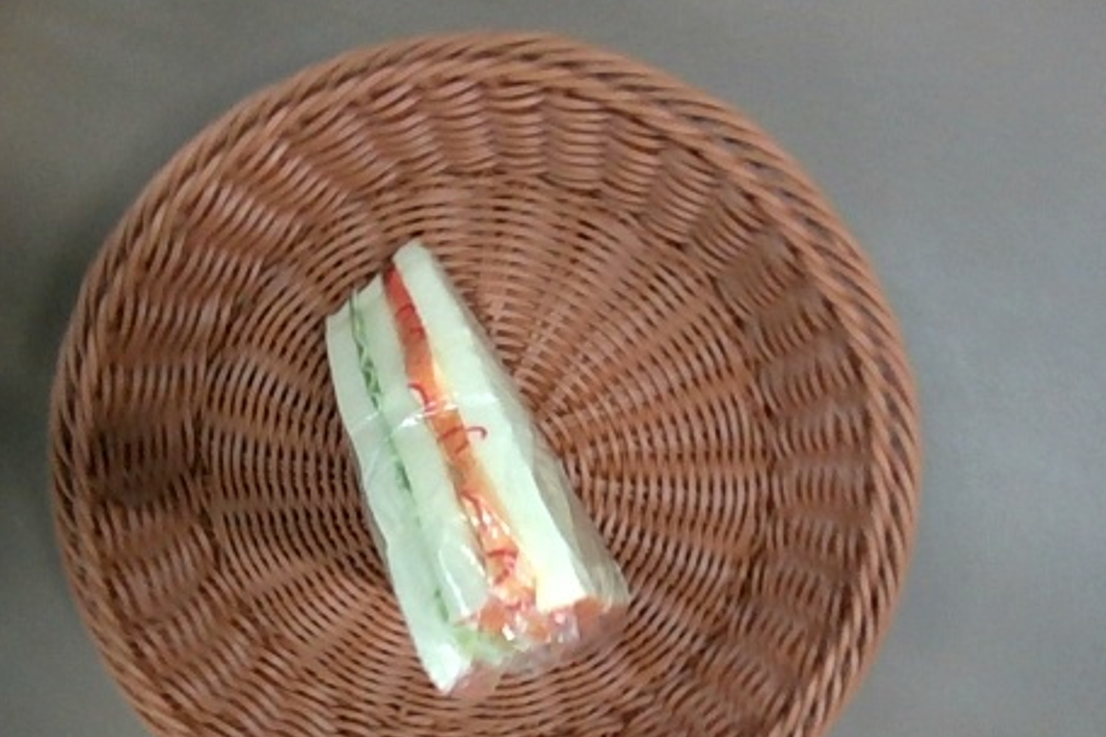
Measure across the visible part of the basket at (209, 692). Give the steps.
Actual span ≈ 29.3 cm
Edges: (81, 607), (886, 308)
Span in the image = √((886 - 81)² + (607 - 308)²) = 859 px
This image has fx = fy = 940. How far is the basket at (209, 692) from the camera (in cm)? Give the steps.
Distance = focal length · actual span / span in the image = 940 · 29.3 / 859 = 32.1 cm
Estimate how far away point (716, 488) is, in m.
0.35
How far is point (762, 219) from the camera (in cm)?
30.0
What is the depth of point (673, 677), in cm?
37.3
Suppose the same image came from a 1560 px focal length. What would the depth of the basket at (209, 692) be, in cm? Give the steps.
Distance = focal length · actual span / span in the image = 1560 · 29.3 / 859 = 53.2 cm
